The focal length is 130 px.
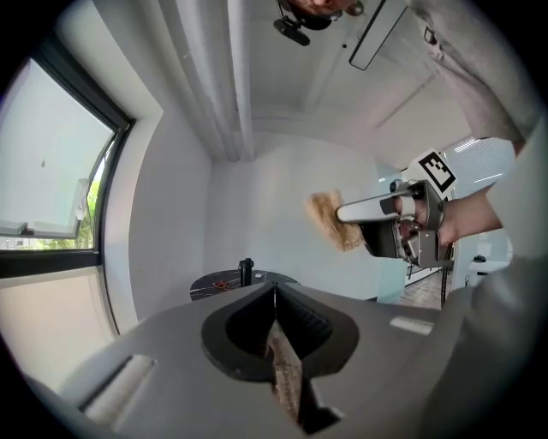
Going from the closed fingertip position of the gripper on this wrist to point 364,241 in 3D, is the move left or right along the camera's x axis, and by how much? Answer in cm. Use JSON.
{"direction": "right", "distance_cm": 12.2}

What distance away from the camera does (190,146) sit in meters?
0.967

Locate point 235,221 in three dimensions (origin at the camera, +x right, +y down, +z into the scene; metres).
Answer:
(-0.465, 0.038, 1.517)

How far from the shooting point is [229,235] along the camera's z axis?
1491 mm

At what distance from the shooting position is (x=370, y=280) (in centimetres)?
155.7

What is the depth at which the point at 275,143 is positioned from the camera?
67.20 inches

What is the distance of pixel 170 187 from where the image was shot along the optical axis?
2.582 ft

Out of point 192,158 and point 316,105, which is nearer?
point 192,158

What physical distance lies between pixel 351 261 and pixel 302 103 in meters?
2.866

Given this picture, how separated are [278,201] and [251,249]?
2.201ft

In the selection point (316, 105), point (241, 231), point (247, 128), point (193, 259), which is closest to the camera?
point (247, 128)

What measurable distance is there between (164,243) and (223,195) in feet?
3.070

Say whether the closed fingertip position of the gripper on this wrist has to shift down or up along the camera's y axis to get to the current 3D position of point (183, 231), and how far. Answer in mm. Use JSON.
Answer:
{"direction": "down", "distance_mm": 59}

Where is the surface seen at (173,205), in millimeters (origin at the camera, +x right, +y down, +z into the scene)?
(-764, -100, 838)

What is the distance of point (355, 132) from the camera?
1915 mm

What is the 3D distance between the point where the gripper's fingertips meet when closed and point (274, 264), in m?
1.459

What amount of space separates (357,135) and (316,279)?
8.441ft

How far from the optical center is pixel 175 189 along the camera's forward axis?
85.3 centimetres

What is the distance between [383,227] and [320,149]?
6.516 feet

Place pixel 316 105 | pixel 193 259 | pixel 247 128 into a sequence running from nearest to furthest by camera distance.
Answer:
pixel 247 128
pixel 193 259
pixel 316 105

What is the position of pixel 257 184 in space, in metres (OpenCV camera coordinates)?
(-0.207, -0.428, 1.598)

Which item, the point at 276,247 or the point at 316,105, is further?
the point at 316,105

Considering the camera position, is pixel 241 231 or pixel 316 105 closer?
pixel 241 231

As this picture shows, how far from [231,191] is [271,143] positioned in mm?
904

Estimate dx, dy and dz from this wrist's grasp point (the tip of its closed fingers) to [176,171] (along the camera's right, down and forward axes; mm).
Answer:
(-761, -416, 726)

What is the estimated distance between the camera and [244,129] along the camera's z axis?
1028 millimetres

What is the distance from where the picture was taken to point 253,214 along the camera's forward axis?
60.70 inches
